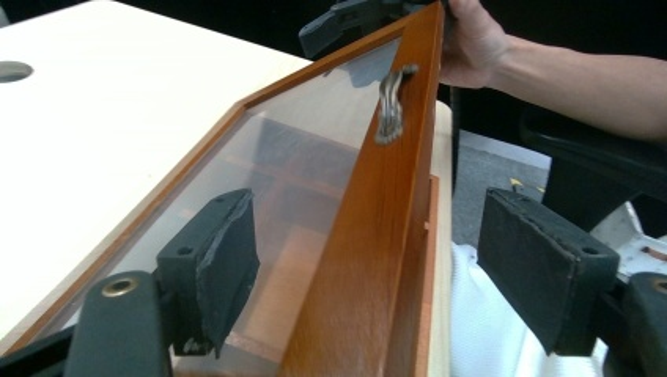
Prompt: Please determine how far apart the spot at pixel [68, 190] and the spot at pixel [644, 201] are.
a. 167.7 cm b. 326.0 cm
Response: a

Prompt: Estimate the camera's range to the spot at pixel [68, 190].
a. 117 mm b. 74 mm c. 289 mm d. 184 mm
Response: c

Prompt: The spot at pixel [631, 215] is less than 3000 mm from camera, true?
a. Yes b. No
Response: a

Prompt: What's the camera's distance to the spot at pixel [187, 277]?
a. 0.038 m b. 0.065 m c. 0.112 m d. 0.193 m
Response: b

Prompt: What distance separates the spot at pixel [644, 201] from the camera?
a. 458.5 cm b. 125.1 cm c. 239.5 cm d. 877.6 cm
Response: b

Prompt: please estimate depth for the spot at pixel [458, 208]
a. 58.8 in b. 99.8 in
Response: a

